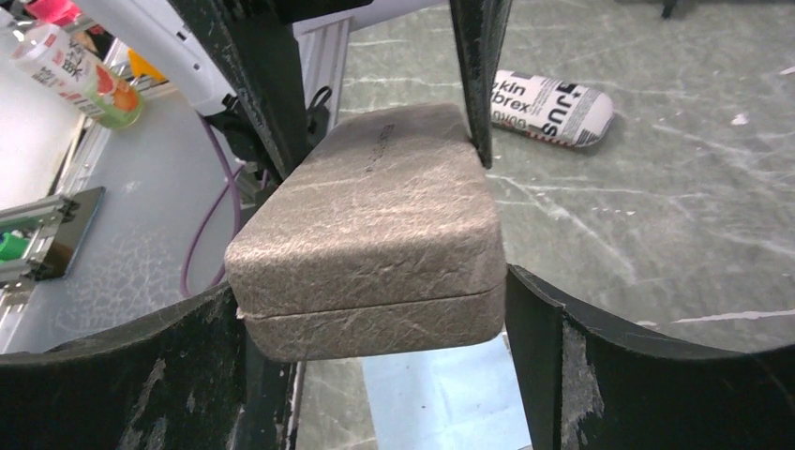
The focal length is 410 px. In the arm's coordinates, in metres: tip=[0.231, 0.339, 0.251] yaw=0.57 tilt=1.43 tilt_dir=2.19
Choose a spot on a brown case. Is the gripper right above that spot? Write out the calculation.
Brown case: at (368, 269)
Spot straight below the gripper: (389, 274)
Gap right in the image ≈ 0.017 m (as if seen from straight overhead; perspective puts the point's pixel left of the landing spot)
Gap up in the image ≈ -0.024 m
Image right, in the arm's axes = (cos(yaw), sin(yaw)) = (cos(0.57), sin(0.57)) = (0.842, 0.540)
Image up, in the arm's axes = (-sin(yaw), cos(yaw)) = (-0.540, 0.842)
Move = gap right × image right + gap up × image up = 0.017 × (0.842, 0.540) + (-0.024) × (-0.540, 0.842) = (0.027, -0.011) m
New position = tip + move = (0.231, 0.339) + (0.027, -0.011) = (0.258, 0.328) m
Distance to move = √(0.027² + (-0.011)²) = 0.029 m
Lined up (within 0.02 m)? 0.029 ≥ 0.02, so no
